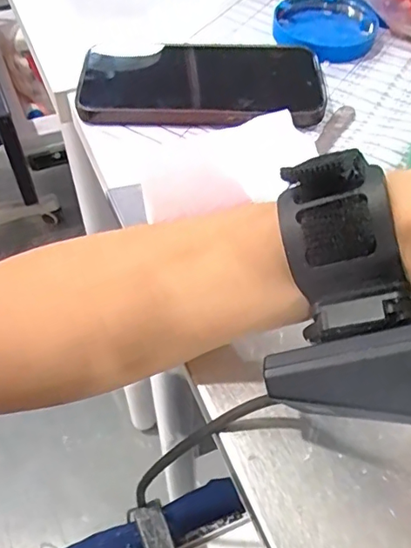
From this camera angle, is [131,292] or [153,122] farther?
[153,122]

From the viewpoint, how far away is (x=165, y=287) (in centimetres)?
20.4

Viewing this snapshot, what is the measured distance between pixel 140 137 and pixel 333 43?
17.2 cm

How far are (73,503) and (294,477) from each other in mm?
946

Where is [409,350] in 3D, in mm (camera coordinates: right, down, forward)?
(64, 24, 163)

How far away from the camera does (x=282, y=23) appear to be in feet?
1.398

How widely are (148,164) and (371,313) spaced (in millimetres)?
219

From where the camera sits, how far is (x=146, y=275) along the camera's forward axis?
0.205 meters

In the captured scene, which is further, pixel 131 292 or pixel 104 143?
pixel 104 143

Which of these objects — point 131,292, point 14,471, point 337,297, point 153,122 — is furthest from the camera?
point 14,471

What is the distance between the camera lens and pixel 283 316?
20.0 cm

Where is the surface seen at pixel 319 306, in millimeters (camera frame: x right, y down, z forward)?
(40, 12, 185)

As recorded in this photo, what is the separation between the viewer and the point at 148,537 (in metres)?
0.272

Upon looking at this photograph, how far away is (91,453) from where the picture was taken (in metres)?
1.051

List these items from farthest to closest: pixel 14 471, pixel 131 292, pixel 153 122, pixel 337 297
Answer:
pixel 14 471 → pixel 153 122 → pixel 131 292 → pixel 337 297

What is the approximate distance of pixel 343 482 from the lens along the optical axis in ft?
0.670

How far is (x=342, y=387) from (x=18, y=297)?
5.58 inches

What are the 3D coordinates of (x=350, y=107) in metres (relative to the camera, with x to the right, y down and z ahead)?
(0.098, -0.113, 0.362)

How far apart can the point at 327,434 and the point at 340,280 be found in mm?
77

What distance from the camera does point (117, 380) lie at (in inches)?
9.10

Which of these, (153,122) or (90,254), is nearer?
(90,254)

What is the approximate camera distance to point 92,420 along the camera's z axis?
3.488 feet

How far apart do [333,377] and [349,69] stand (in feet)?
0.958
